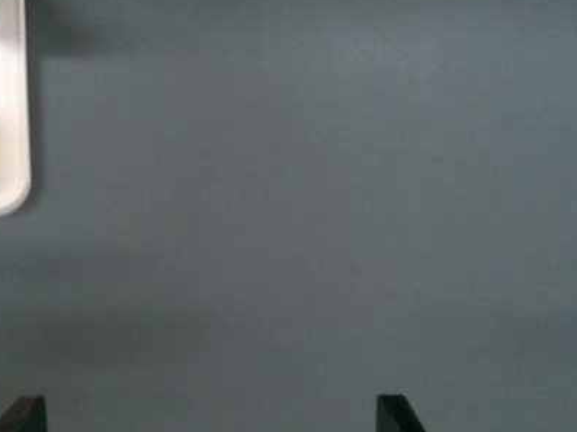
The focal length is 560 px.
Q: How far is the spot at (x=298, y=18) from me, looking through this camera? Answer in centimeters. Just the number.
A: 47.8
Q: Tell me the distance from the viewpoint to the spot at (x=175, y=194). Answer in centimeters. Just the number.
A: 49.3
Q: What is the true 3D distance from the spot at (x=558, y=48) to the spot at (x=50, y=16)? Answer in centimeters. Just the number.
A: 44.0
